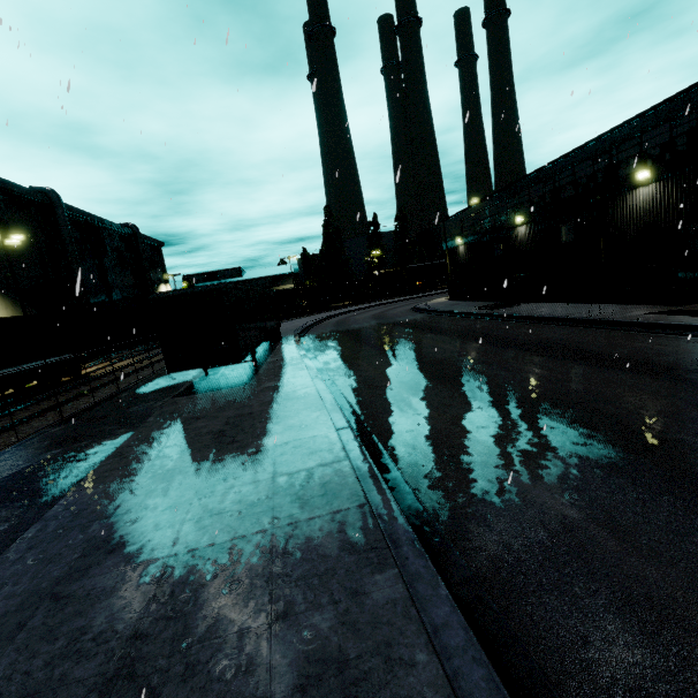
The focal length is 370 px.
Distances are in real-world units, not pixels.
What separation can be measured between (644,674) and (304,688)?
2.47m

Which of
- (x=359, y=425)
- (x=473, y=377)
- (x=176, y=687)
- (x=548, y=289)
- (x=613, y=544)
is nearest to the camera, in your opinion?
(x=176, y=687)

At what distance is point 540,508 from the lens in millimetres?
4616

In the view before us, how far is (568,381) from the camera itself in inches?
354

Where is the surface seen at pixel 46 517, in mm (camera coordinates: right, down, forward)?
(-4843, 2712, 5935)

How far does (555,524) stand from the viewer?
14.1 feet

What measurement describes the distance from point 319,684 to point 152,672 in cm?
144

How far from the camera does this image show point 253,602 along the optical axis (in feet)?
11.7

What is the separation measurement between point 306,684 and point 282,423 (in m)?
6.04

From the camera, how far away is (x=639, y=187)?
1579 cm

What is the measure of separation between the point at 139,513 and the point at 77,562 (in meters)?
1.00

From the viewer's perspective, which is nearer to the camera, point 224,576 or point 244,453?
point 224,576

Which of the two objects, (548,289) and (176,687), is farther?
(548,289)

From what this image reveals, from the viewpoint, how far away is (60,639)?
3505 millimetres

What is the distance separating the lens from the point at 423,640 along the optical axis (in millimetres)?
2909

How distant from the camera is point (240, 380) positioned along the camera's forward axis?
567 inches

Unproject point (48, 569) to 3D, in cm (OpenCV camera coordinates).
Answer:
(-372, 274, 459)

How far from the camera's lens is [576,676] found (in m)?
2.73

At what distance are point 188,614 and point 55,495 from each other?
620cm

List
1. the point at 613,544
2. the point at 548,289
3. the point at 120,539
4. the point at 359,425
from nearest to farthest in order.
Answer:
the point at 613,544
the point at 120,539
the point at 359,425
the point at 548,289

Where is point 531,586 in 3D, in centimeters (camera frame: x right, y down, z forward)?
(175, 229, 354)

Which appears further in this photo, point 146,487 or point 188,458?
point 188,458

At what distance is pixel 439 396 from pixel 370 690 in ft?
23.9
